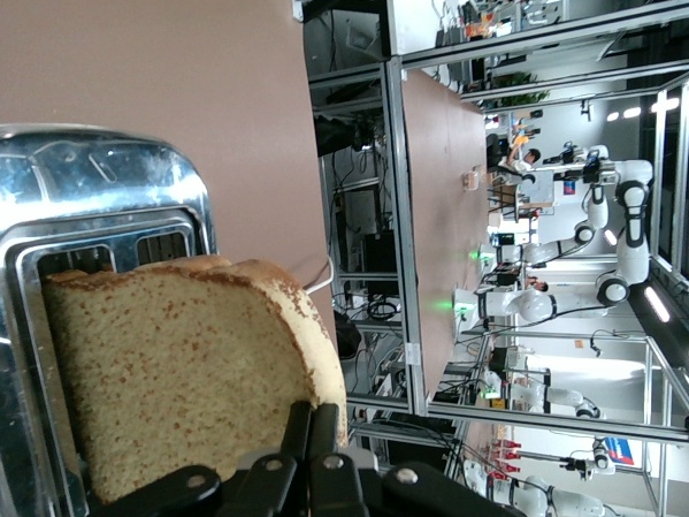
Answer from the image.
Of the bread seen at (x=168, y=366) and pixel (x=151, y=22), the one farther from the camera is pixel (x=151, y=22).
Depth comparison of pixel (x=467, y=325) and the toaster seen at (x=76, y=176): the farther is pixel (x=467, y=325).
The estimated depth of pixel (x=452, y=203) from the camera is 204.2 cm.
